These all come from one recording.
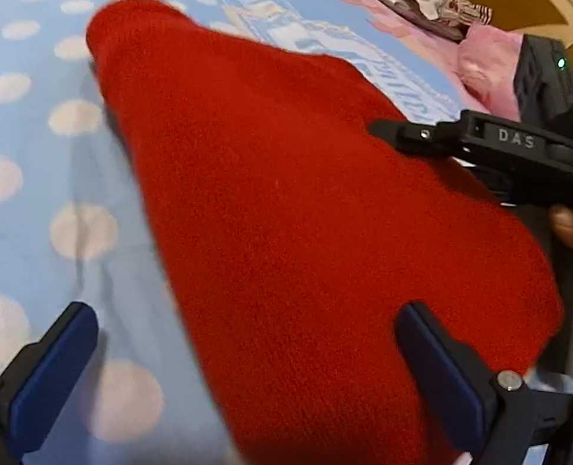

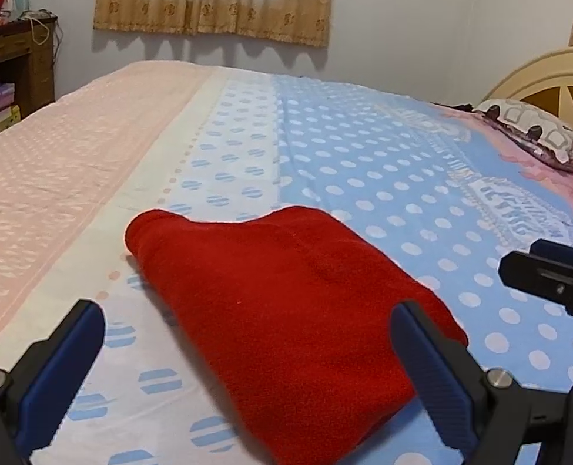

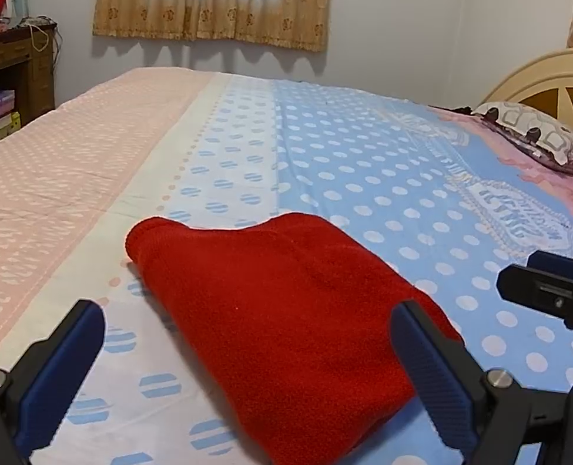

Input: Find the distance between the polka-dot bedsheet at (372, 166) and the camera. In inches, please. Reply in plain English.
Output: About 27.6 inches.
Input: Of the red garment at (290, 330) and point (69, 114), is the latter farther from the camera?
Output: Yep.
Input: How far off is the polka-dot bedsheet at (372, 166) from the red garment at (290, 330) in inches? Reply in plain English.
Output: Close to 20.9 inches.
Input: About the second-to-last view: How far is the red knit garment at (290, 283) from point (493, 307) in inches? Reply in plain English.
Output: Around 10.2 inches, point to point.
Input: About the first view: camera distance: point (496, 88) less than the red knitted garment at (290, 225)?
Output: Nope.
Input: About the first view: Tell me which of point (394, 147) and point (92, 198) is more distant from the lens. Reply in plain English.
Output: Point (394, 147) is the more distant one.
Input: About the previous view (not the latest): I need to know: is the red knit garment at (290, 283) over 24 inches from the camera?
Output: Nope.
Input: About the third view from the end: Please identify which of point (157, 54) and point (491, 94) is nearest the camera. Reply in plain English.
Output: Point (157, 54) is closer.
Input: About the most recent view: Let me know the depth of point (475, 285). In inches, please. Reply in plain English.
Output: I'd estimate 16.2 inches.
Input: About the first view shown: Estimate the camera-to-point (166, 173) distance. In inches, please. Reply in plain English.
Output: 5.0 inches from the camera.
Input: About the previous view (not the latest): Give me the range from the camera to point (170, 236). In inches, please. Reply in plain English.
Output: Point (170, 236) sits about 11.8 inches away.
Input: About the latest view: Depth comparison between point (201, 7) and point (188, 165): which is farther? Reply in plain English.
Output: I'd go with point (201, 7).
